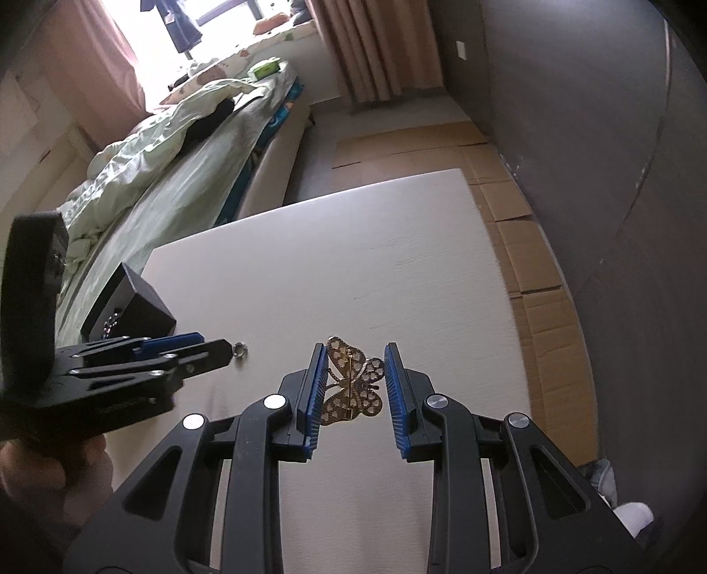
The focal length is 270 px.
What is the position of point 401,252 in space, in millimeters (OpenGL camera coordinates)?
(36, 23, -203)

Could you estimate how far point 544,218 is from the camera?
2.062ft

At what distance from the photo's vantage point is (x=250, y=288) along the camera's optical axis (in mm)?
232

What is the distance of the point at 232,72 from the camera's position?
116.8cm

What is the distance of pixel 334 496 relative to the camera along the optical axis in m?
0.123

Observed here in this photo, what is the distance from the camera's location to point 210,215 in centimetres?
50.7

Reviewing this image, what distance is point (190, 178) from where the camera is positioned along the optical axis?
0.476 metres

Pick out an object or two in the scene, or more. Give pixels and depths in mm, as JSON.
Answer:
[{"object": "black box", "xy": [133, 309], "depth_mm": 196}, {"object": "gold butterfly brooch", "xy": [354, 384], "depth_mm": 114}]

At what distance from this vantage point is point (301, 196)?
41.42 inches

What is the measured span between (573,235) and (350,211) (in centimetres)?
58.0

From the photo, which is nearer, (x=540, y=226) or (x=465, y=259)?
(x=465, y=259)

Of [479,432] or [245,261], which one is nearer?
[479,432]

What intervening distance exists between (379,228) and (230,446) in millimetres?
194

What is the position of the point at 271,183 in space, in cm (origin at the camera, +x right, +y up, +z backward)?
(-26.7, 32.5, -81.8)

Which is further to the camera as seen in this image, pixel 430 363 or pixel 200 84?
pixel 200 84

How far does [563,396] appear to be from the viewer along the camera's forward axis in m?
0.427

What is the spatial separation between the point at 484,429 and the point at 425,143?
1186 mm

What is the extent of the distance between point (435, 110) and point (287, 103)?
760mm
